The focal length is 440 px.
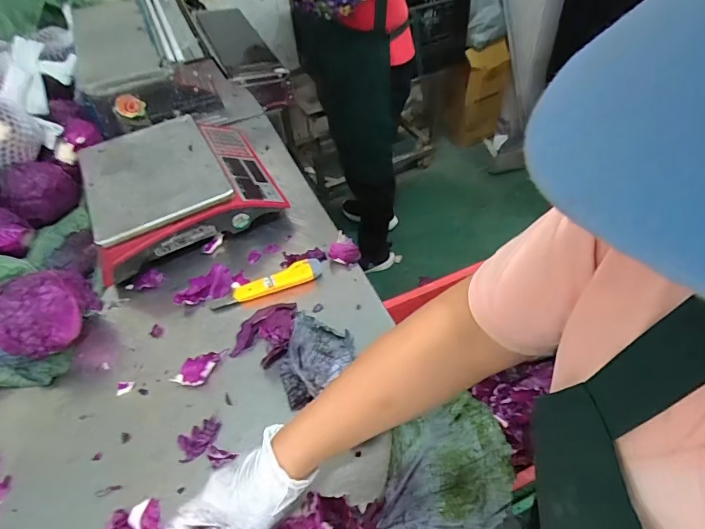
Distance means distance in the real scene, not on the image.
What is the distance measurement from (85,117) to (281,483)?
838mm

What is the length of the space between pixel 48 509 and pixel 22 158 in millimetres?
590

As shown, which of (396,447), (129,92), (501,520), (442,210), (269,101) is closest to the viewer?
(501,520)

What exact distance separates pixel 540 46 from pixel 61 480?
248.5 centimetres

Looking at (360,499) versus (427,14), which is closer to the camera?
(360,499)

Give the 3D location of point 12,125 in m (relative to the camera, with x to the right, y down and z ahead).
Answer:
(-0.586, -0.240, 0.763)

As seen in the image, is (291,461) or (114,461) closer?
(291,461)

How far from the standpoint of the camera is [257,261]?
2.420 ft

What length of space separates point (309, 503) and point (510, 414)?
56.9 centimetres

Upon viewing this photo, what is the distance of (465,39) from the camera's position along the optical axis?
181.0 centimetres

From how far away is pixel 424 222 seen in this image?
1841 millimetres

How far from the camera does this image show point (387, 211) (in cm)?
186.7

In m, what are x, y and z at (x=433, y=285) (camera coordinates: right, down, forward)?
(0.179, 0.046, 0.977)

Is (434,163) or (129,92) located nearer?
(129,92)

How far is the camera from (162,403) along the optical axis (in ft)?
1.937

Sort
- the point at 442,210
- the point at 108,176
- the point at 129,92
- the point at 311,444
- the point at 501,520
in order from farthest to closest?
the point at 442,210 → the point at 129,92 → the point at 108,176 → the point at 501,520 → the point at 311,444

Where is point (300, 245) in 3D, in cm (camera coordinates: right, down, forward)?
(-8.8, -3.2, 74.6)

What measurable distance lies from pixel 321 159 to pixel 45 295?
1365 millimetres

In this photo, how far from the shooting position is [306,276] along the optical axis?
683mm

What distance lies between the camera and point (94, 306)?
0.692 m

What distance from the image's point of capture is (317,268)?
2.279 ft

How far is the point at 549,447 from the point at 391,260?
144.5 cm

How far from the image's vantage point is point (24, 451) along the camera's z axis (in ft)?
1.841
